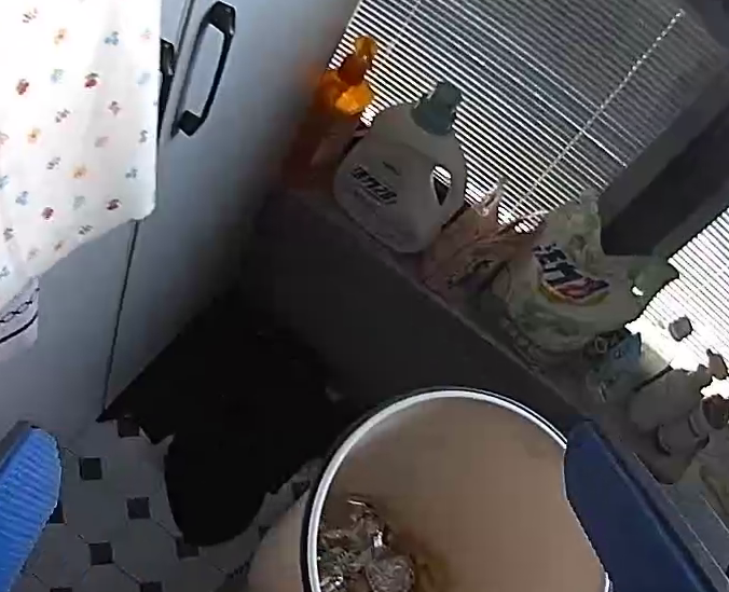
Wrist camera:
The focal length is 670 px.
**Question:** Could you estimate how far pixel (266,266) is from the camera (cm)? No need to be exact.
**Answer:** 106 centimeters, roughly.

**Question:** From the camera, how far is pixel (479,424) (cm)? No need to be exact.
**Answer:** Maybe 50 centimeters.

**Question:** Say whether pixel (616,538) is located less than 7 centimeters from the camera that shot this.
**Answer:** no

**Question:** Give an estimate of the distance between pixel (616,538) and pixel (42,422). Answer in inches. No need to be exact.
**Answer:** 28 inches

